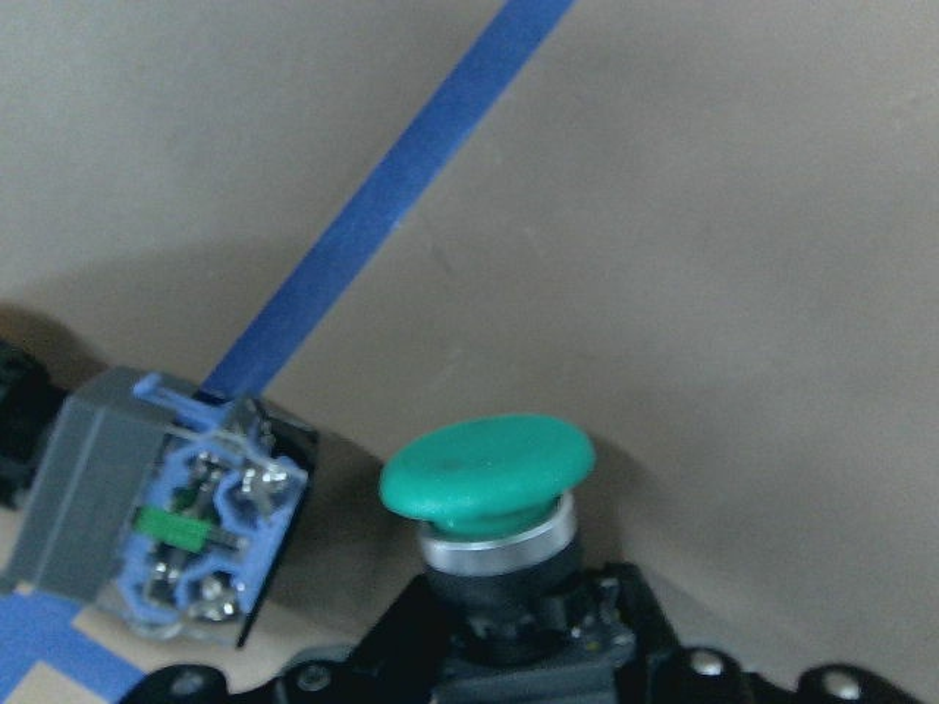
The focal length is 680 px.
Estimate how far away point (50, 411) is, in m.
0.109
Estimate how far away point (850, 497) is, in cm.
15.8
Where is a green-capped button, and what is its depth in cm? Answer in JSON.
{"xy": [484, 477], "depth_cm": 11.8}
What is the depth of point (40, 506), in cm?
10.5
